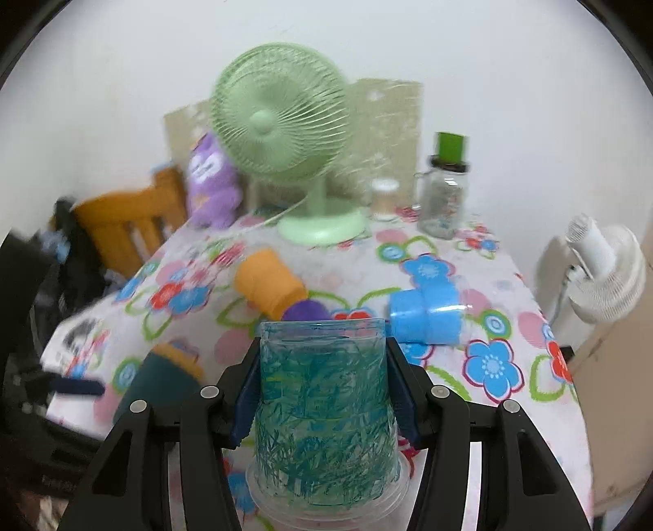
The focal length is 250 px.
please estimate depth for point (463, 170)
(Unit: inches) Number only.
13.2
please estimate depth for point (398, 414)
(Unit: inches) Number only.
3.3
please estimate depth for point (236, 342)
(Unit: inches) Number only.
10.8
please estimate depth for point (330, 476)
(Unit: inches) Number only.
3.0
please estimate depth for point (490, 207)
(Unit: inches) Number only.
19.4
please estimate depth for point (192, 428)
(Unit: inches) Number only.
2.2
